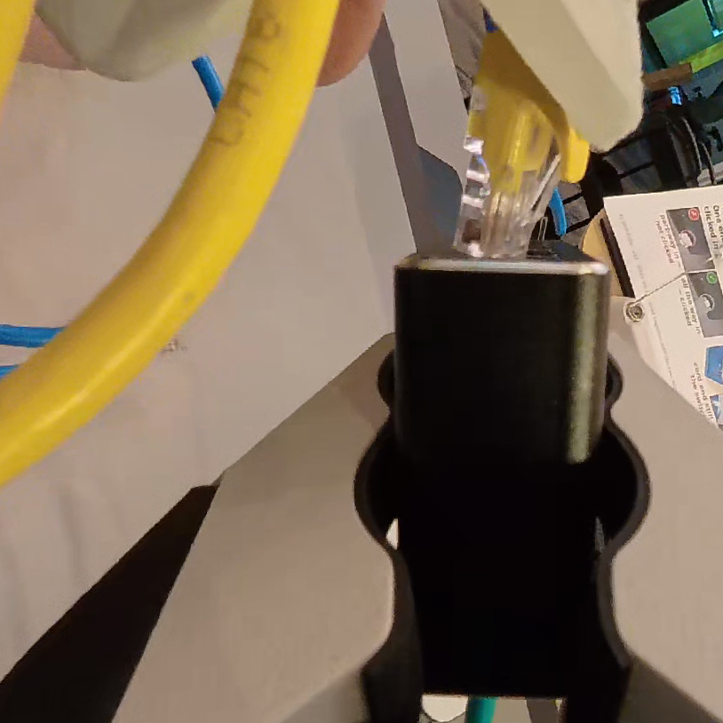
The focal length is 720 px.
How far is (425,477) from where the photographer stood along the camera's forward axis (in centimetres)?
9.4

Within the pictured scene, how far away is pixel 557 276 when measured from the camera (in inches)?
3.37

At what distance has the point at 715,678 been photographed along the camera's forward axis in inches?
2.41

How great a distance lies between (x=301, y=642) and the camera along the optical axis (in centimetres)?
7.3

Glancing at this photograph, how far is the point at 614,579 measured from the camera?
0.242 ft

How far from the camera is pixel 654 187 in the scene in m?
3.882
